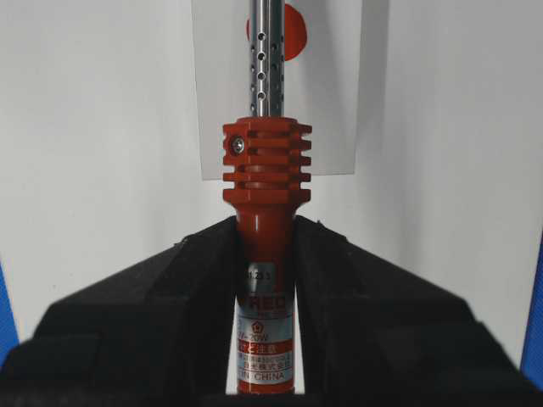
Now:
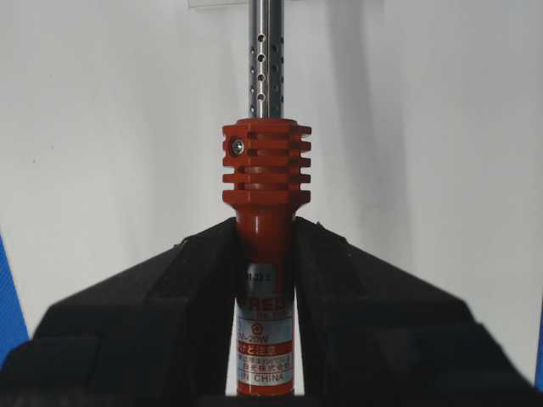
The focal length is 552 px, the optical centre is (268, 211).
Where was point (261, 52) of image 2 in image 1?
moved
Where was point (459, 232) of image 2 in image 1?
hidden
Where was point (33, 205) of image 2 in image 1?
hidden
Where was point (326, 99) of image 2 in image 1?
hidden
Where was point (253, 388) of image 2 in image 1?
moved
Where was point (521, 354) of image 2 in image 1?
out of view
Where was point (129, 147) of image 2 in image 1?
hidden
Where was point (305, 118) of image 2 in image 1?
hidden
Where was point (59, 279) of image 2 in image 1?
hidden
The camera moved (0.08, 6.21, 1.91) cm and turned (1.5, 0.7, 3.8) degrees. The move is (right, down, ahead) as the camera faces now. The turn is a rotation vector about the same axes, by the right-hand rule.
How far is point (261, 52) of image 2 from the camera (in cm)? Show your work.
Match in image 1: it moved, so can't triangulate
Estimated depth ≈ 15.0 cm
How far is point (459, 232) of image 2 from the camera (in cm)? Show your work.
Match in image 1: hidden, so can't triangulate
Estimated depth ≈ 23.5 cm
